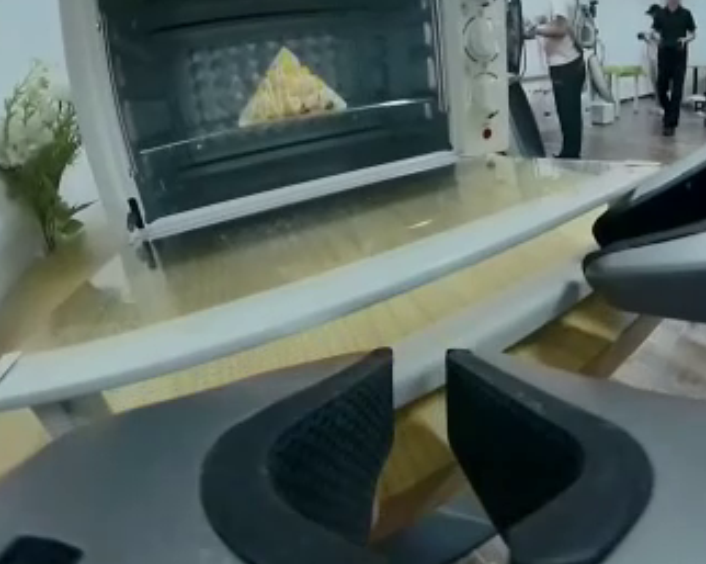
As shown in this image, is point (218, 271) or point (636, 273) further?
point (218, 271)

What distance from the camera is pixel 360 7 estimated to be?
248mm

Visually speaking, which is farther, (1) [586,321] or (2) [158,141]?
(2) [158,141]

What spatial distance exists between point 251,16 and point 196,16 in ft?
0.159

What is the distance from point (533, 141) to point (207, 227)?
5.145ft

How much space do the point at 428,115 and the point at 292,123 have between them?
5.84 inches

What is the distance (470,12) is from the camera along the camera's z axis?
0.795 ft

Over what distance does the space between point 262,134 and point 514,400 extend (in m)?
0.294

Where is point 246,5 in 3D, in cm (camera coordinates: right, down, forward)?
(-10.5, -23.3, 22.4)

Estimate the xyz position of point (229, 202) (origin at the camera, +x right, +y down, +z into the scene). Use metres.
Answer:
(-0.113, -0.067, 0.289)

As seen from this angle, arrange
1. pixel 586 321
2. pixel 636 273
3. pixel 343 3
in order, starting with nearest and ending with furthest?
pixel 636 273
pixel 586 321
pixel 343 3

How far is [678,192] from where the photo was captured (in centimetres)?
10.3

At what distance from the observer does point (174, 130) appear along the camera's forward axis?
0.864ft

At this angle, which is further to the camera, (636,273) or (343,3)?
(343,3)

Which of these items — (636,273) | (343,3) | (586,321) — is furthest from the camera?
(343,3)

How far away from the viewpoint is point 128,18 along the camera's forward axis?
20.2 cm

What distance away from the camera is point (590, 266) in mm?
119

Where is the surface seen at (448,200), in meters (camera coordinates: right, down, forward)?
(0.093, -0.077, 0.306)

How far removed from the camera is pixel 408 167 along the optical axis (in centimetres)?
32.2

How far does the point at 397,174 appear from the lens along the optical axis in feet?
1.053

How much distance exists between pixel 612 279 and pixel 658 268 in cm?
2.1

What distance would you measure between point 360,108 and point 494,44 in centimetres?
16.1

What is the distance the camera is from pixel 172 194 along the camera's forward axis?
0.935ft
